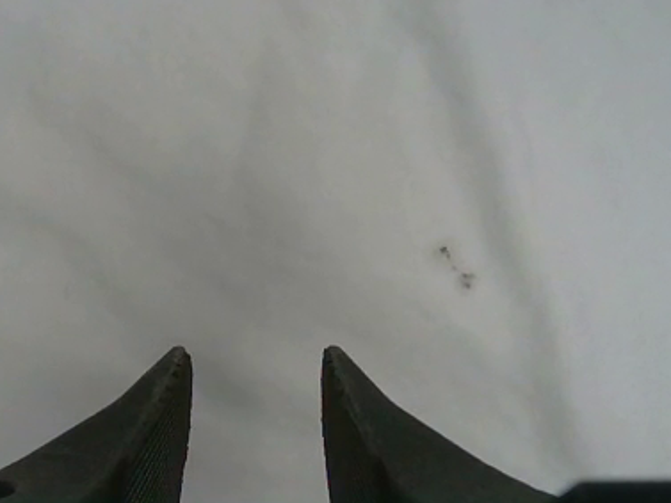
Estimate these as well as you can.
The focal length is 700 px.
Query: What's the distance to pixel (652, 82) from the camera position? Answer in centimetres. A rough figure will do. Digits only.
Result: 22
Query: What's the distance to pixel (6, 306) from the camera position? Answer in centimetres. A rough figure will do. Digits only.
Result: 21
Query: What's the distance to pixel (602, 109) from the camera position? Answer in centimetres. A rough figure will do. Digits only.
Result: 22
Query: What's the distance to pixel (241, 187) from the camera position? Answer in centimetres. A rough figure will do. Digits only.
Result: 21
Query: What's the distance to pixel (312, 185) from the camera position? Answer in centimetres. A rough figure will do. Digits only.
Result: 21
Query: What's the distance to pixel (582, 75) from the camera position? Answer in centimetres. A rough figure will do. Digits only.
Result: 21
